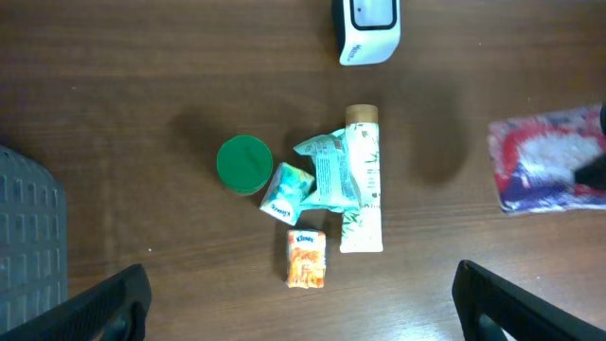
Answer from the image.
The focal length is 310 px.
- quick one: x, y, z of the green screw lid from the camera in centimeters? axes x right, y down, z forward.
= (-7.0, -1.3, 36.2)
- xyz of the teal packet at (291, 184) relative to the camera, in centimeters, axes x right, y down, z forward.
= (-1.8, 1.7, 41.9)
